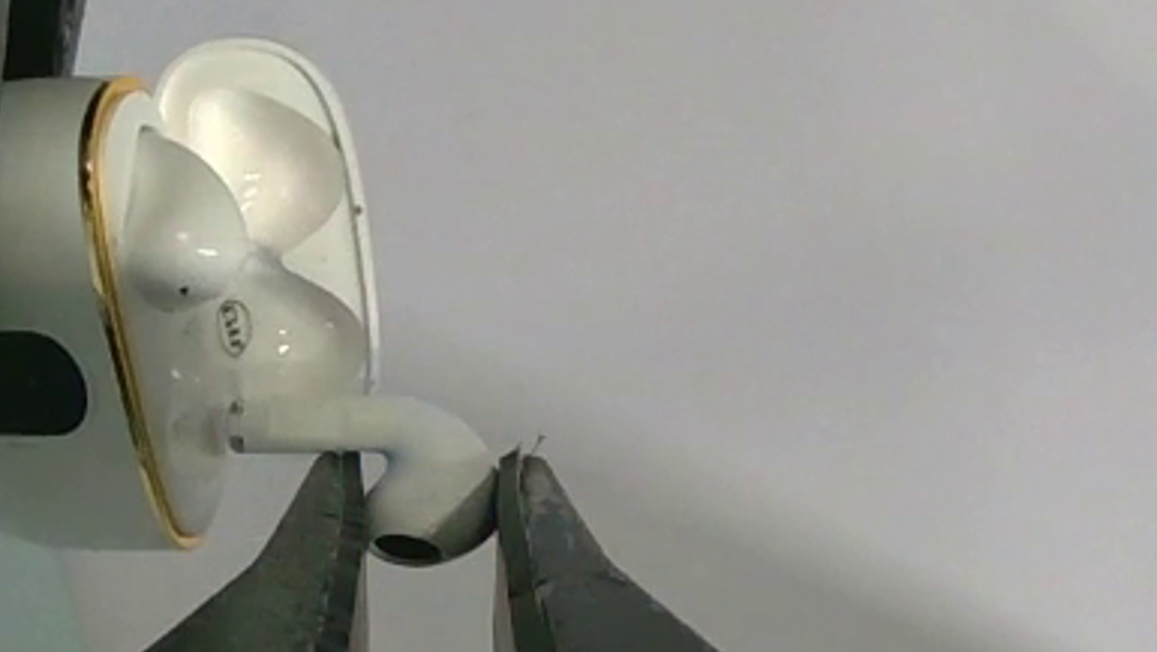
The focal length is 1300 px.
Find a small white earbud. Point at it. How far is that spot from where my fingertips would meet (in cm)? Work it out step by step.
Where the fingertips would meet: at (436, 479), depth ~ 14.9 cm
Small white earbud: at (187, 247), depth ~ 12.8 cm
Ahead = object depth - fingertip depth = 12.8 - 14.9 = -2.1 cm
Right of the fingertips ~ -2.5 cm
Down from the fingertips ~ -2.5 cm
Total distance = sqrt(ahead**2 + right**2 + down**2) = sqrt((-2.1)**2 + (-2.5)**2 + (-2.5)**2) = 4.1 cm
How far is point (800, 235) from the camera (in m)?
0.59
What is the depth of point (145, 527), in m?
0.14
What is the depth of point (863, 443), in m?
0.59
